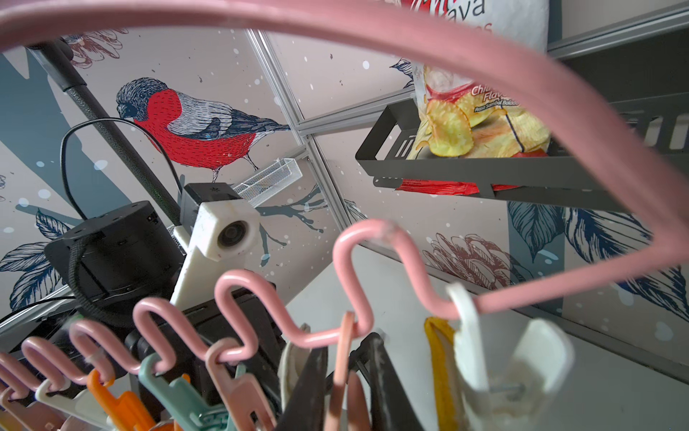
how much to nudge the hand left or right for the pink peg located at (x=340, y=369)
0.2 centimeters left

